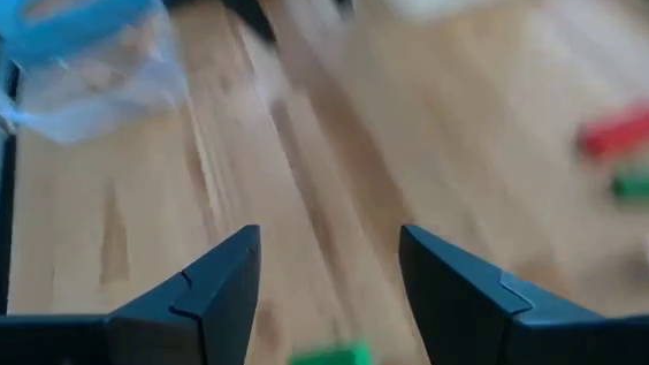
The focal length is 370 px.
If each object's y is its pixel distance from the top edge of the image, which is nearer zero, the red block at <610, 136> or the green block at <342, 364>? the red block
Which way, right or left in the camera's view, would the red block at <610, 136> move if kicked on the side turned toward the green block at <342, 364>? right
